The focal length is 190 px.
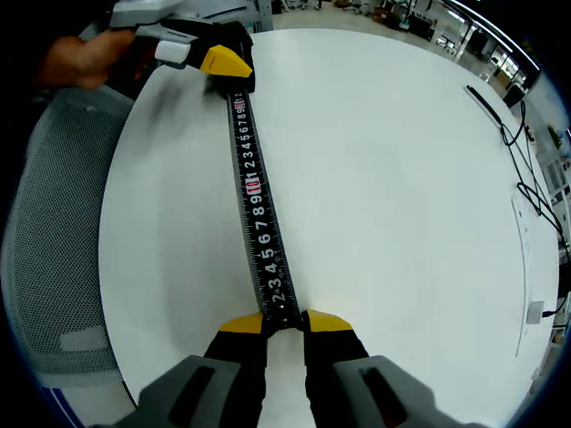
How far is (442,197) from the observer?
14.6 cm

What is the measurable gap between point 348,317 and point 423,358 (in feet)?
0.320

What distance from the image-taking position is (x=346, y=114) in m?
0.177

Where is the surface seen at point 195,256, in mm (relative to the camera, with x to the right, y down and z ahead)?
(-72, 33, 140)

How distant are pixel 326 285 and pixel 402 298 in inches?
2.62

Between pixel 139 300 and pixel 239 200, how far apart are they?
0.136 meters

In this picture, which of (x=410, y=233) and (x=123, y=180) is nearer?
(x=410, y=233)

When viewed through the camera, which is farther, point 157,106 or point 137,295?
point 157,106

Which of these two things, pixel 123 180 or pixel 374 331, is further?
pixel 123 180

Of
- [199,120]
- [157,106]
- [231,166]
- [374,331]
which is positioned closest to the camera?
[374,331]

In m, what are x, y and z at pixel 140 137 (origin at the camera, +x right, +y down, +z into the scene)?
(-0.191, -0.103, 0.187)

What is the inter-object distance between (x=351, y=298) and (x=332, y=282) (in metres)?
0.019

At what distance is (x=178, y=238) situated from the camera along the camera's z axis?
0.475ft

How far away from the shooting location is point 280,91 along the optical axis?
19.1 cm

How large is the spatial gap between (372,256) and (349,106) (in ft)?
0.522

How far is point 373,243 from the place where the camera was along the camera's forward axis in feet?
0.450

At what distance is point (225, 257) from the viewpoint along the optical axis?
5.46 inches

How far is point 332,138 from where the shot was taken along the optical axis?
167 mm

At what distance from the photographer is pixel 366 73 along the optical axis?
0.206 m

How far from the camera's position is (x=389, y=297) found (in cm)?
12.4

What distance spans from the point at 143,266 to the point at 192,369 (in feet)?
0.440

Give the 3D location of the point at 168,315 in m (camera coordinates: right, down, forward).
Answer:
(-0.099, 0.085, 0.125)

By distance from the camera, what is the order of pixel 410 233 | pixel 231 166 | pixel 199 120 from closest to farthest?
pixel 410 233 → pixel 231 166 → pixel 199 120
